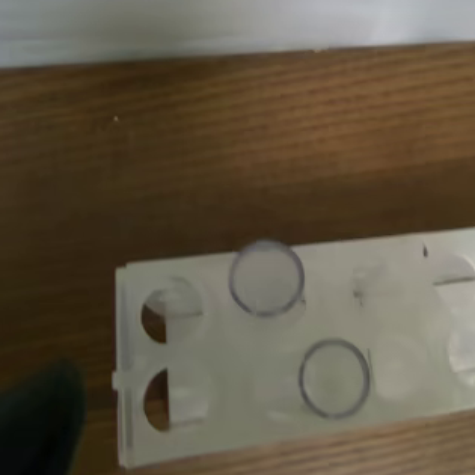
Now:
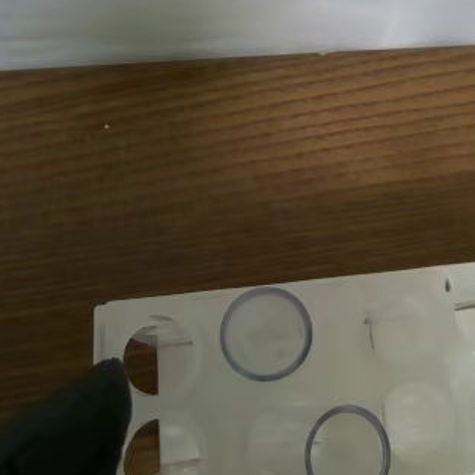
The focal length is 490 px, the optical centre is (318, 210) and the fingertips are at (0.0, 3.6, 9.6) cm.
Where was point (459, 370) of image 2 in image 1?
[434, 325]
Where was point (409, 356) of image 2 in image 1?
[392, 311]
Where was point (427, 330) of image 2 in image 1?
[407, 291]
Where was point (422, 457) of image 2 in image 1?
[403, 398]
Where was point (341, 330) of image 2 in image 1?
[332, 288]
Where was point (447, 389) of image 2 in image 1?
[423, 341]
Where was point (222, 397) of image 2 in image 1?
[228, 344]
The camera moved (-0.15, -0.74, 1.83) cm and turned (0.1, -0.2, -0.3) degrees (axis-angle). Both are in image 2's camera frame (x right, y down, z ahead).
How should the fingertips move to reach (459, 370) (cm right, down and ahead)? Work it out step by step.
Match in image 1: (434, 325)
Lens distortion: small
Corrected for the turn = (434, 325) rotated by (-0.1, 0.2, 0.3) degrees = (435, 327)
Disparity in y = 327 − 370 = -43 px
Pixels from centre = 327 − 210 = 117 px
Depth = (focal length × move down − pixels from centre × move ahead) ÷ disparity = (490 × (-0.74) − 117 × 1.83) ÷ (-43) = (-362.6 − 214.11) ÷ (-43) = -576.71 ÷ (-43) = 13.4 cm
Right of the camera = (x − centre x) × depth ÷ focal length = (459 − 318) × 13.4 ÷ 490 = 3.9 cm
Down from the camera = (y − centre y) × depth ÷ focal length = (370 − 210) × 13.4 ÷ 490 = 4.4 cm
From the fingertips = (right, down, depth) − fingertips = (3.9, 4.4, 13.4) − (0.0, 3.6, 9.6) = (3.9, 0.8, 3.8) cm
Between the fingers? no
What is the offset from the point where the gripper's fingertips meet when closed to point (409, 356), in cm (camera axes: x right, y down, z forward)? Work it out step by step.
Match in image 1: (392, 311)
Lens distortion: small
Corrected for the turn = (392, 311) rotated by (-0.1, 0.2, 0.3) degrees = (393, 312)
Disparity in y = 312 − 356 = -44 px
Pixels from centre = 312 − 210 = 102 px
Depth = (focal length × move down − pixels from centre × move ahead) ÷ disparity = (490 × (-0.74) − 102 × 1.83) ÷ (-44) = (-362.6 − 186.66) ÷ (-44) = -549.26 ÷ (-44) = 12.5 cm
Right of the camera = (x − centre x) × depth ÷ focal length = (409 − 318) × 12.5 ÷ 490 = 2.3 cm
Down from the camera = (y − centre y) × depth ÷ focal length = (356 − 210) × 12.5 ÷ 490 = 3.7 cm
From the fingertips = (right, down, depth) − fingertips = (2.3, 3.7, 12.5) − (0.0, 3.6, 9.6) = (2.3, 0.1, 2.9) cm
Between the fingers? no
